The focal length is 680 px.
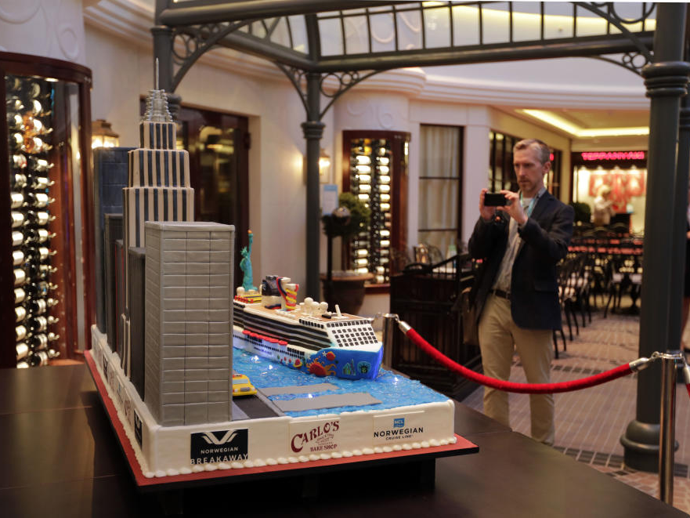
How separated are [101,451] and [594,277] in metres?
11.2

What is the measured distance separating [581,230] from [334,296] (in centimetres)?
713

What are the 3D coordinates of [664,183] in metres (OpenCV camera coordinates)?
(1.93, -0.45, 4.11)

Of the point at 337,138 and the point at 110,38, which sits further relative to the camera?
the point at 337,138

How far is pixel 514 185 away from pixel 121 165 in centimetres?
1281

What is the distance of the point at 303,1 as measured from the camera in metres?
4.83

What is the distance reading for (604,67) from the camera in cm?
1178

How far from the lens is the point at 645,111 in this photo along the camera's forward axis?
44.5 feet

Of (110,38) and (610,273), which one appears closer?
(110,38)

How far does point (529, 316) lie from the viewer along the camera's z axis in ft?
11.7

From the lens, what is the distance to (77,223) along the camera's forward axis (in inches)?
187

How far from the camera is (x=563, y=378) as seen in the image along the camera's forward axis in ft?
22.0

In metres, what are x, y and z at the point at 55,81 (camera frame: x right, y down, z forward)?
(-1.93, -1.19, 4.56)

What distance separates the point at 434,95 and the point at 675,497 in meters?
8.09

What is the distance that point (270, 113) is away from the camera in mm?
8878

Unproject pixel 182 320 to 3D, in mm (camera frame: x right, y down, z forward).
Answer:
(-362, 138, 1520)

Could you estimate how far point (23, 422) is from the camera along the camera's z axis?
2132 mm

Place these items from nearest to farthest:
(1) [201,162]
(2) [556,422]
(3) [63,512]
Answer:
(3) [63,512] < (2) [556,422] < (1) [201,162]

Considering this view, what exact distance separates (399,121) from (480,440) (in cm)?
876

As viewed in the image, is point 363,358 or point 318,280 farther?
point 318,280

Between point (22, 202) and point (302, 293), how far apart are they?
504 cm

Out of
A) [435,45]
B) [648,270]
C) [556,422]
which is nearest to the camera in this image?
[648,270]

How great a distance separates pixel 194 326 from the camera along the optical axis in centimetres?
153
